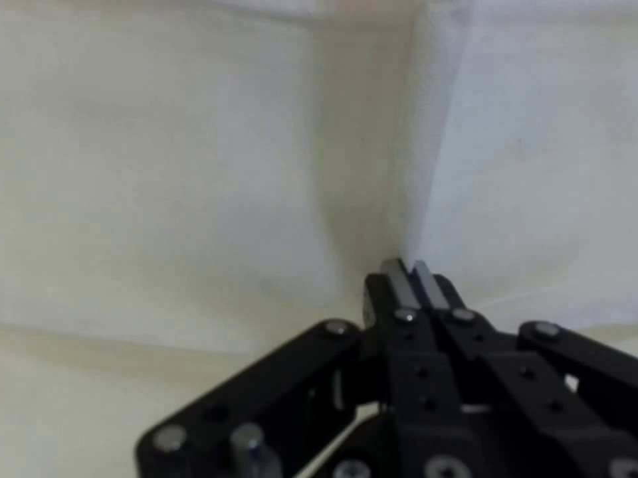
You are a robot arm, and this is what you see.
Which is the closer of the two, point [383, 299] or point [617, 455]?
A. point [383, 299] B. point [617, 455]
B.
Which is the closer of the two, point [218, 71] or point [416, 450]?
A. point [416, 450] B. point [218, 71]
A.
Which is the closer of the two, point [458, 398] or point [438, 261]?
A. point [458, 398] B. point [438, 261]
A.
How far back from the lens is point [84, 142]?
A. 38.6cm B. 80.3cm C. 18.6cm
C.
